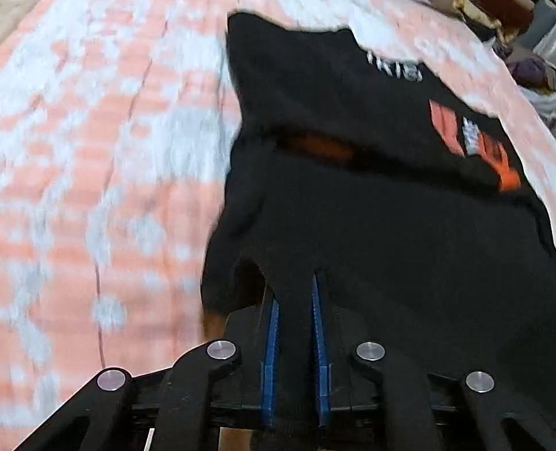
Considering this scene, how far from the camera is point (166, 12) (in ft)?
1.024

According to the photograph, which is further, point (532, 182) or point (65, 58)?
point (532, 182)

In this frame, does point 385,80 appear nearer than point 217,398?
No

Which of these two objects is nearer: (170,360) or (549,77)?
(170,360)

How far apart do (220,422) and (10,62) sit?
317mm

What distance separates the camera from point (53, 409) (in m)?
0.133

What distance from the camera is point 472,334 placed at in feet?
0.774

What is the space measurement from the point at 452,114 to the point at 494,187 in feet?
0.367

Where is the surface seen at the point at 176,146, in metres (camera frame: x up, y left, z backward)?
(0.052, 0.069, -0.228)

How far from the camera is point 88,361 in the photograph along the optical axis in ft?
0.497

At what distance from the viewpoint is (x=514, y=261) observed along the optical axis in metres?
0.301

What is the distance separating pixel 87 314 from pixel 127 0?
0.334 metres

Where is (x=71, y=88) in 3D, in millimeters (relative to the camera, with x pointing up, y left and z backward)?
(102, 161, -225)

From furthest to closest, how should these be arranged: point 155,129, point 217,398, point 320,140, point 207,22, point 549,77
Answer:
point 549,77, point 207,22, point 320,140, point 155,129, point 217,398

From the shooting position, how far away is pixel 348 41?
0.374 metres

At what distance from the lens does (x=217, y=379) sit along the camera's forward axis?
0.071 meters

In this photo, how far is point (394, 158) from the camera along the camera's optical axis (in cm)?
27.9

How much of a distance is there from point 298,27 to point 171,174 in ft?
0.970

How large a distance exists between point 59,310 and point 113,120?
0.137 metres

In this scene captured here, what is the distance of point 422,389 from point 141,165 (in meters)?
0.200

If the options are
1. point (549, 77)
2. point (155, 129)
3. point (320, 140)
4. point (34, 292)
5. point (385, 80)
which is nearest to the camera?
point (34, 292)

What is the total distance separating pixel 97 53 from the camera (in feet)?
0.824

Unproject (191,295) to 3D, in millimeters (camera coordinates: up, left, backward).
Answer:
(-38, 47, -186)
